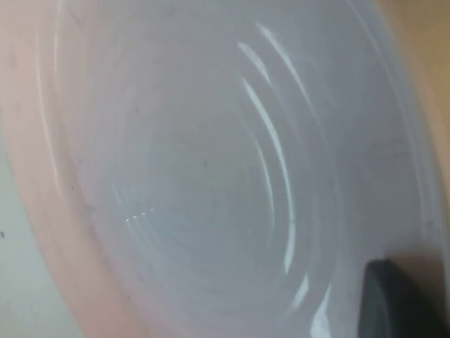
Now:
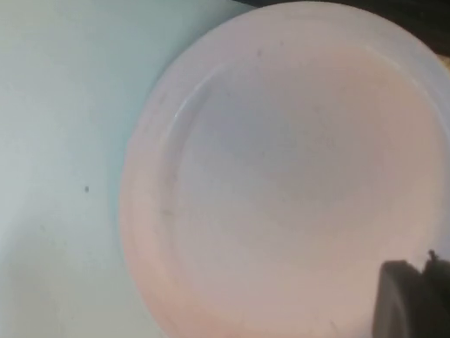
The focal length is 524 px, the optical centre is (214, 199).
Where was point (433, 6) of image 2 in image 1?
out of view
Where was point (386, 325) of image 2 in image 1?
on the gripper
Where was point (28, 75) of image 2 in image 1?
out of view
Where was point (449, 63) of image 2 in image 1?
out of view
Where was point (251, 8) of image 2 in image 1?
out of view
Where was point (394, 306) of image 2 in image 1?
on the gripper
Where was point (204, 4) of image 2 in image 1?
out of view
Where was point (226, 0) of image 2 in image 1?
out of view
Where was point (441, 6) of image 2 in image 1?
out of view
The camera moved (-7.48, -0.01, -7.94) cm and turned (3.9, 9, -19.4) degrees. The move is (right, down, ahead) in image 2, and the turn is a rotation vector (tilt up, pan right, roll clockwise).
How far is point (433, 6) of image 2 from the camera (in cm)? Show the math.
Match in image 1: out of view, so can't triangulate
Depth: about 22.0 cm
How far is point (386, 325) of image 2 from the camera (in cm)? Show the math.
Match in image 1: it moves with the camera, so can't triangulate
Depth: about 10.8 cm
